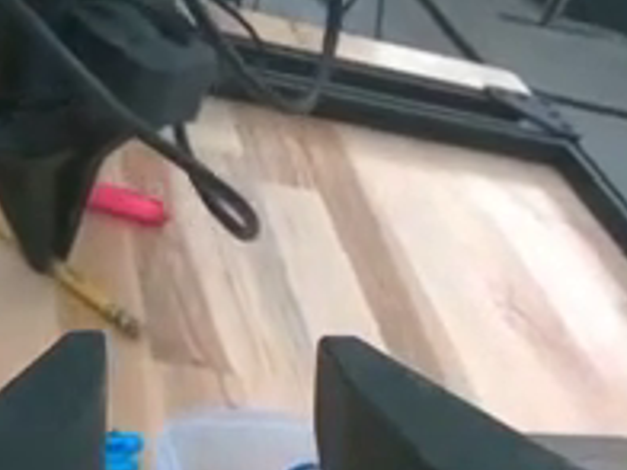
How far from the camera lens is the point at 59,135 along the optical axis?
0.424 m

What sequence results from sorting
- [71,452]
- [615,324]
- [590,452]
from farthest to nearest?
[615,324], [590,452], [71,452]

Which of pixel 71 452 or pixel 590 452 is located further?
pixel 590 452

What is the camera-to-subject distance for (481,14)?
13.555 feet

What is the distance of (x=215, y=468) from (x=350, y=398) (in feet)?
1.077

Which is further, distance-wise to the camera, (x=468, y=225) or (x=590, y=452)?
(x=468, y=225)

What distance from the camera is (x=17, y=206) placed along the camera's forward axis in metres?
0.466

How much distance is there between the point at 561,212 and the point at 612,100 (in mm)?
3191

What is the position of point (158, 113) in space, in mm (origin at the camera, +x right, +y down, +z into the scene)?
(-63, -49, 413)

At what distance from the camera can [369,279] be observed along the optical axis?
1.989ft

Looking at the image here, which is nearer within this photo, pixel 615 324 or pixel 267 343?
pixel 267 343

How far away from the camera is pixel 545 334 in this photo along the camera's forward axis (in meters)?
0.628

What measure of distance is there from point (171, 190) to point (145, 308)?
0.118 m

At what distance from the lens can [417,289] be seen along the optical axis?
2.032 ft

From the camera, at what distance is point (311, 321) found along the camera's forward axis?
0.552 meters

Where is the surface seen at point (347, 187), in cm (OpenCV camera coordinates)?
(1.9, -3.1, 69.0)

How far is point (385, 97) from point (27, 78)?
0.420 m

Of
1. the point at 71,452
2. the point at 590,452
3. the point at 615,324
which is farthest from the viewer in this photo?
the point at 615,324

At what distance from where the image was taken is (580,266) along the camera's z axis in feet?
2.362

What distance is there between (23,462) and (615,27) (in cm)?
445.5

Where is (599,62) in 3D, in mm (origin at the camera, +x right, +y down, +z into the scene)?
(1038, -648, 4118)

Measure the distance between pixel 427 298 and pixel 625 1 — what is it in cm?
390.7

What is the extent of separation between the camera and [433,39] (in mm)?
3661
